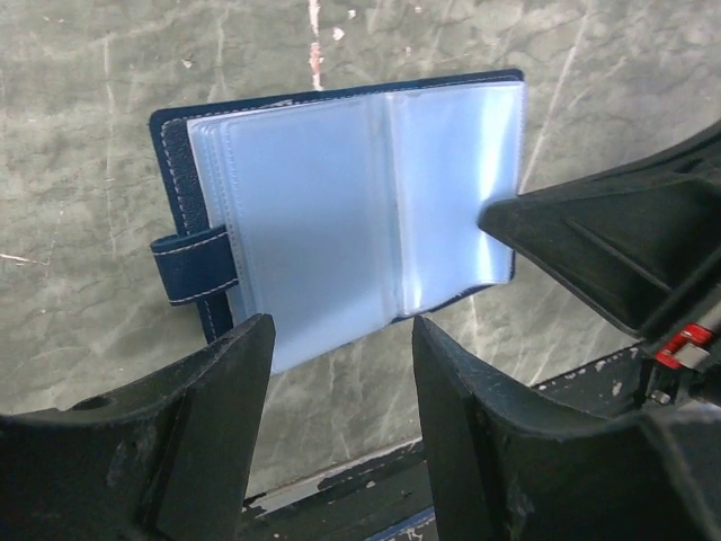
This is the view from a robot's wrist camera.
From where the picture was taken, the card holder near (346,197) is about 16.7cm away.
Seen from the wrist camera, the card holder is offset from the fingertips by 0.7cm left.
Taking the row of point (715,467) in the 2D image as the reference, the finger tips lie above it.
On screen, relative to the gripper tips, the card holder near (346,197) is higher.
